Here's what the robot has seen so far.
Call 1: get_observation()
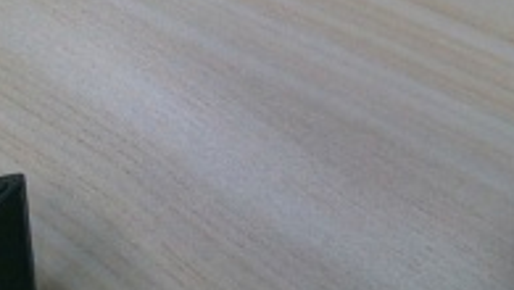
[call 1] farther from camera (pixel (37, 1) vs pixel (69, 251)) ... Pixel (37, 1).
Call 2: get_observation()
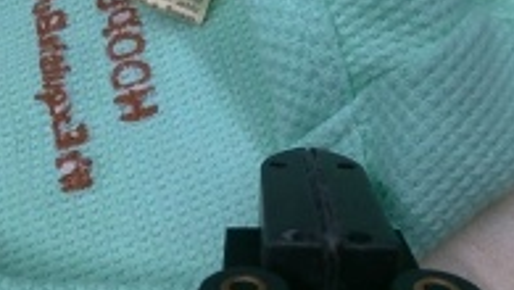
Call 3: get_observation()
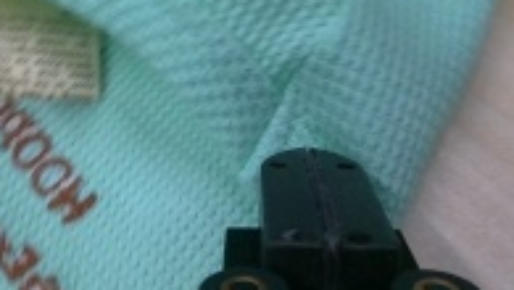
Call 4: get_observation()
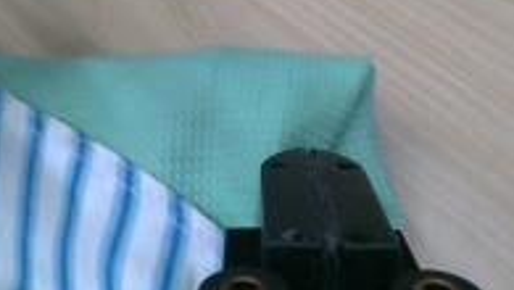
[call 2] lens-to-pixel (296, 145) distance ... 10.0 cm.
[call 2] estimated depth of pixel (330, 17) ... 9.8 cm.
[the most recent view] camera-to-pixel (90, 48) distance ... 22.6 cm.
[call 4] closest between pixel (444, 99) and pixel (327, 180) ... Pixel (327, 180).
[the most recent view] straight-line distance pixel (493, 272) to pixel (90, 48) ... 16.5 cm.
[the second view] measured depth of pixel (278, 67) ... 9.9 cm.
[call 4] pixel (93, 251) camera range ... 16.2 cm.
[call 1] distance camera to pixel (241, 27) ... 12.3 cm.
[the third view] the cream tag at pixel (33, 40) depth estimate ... 11.7 cm.
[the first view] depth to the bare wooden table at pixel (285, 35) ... 12.2 cm.
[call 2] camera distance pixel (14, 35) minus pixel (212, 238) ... 3.2 cm.
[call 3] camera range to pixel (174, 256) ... 9.7 cm.
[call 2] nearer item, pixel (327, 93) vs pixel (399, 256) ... Pixel (399, 256).
